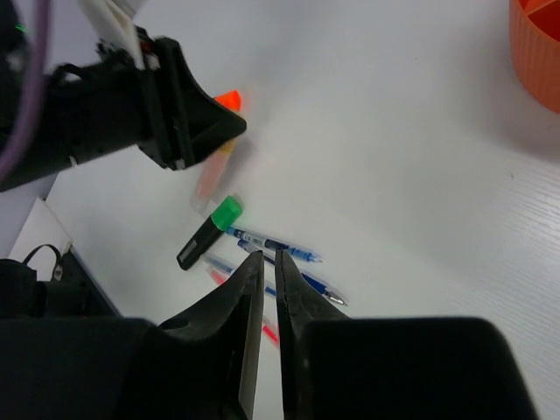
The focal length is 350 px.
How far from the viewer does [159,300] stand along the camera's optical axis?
0.431m

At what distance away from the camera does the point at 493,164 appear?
0.261 metres

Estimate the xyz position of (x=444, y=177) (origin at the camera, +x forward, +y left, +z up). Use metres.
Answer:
(0.279, -0.132, 0.029)

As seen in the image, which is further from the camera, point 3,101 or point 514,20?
point 514,20

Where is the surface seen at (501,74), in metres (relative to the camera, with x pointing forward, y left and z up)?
(0.271, -0.175, 0.109)

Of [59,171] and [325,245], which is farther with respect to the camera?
[325,245]

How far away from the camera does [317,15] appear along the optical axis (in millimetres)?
389

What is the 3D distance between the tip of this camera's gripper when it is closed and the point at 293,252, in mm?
189

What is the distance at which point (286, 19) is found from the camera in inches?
16.31

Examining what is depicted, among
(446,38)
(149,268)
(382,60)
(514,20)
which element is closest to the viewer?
(514,20)

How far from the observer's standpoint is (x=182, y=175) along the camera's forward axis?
0.457 m

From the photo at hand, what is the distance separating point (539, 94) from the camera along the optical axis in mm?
227

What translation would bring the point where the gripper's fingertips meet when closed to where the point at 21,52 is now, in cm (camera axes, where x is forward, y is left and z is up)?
(2.5, 12.7, 10.0)

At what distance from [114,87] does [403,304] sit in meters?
0.270

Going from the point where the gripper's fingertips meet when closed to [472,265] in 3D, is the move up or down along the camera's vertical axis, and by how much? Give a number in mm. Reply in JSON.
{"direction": "down", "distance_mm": 20}

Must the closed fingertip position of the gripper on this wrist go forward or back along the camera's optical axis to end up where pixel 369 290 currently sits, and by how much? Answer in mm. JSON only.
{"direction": "forward", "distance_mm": 143}

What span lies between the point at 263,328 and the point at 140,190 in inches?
11.37

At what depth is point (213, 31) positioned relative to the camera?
0.487 meters

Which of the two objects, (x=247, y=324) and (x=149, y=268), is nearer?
(x=247, y=324)

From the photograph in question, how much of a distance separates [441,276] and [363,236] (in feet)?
0.233

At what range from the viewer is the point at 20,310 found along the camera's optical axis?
410 millimetres

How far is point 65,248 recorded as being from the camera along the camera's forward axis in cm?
57.8

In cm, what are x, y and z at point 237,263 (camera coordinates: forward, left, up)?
(37.6, 4.8, -5.6)

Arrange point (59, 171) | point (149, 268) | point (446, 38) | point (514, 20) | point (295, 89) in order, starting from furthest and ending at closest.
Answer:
point (149, 268) → point (295, 89) → point (446, 38) → point (59, 171) → point (514, 20)

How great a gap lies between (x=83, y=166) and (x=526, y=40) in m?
0.646

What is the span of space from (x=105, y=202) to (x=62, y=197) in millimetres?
151

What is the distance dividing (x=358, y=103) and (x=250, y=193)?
0.147 metres
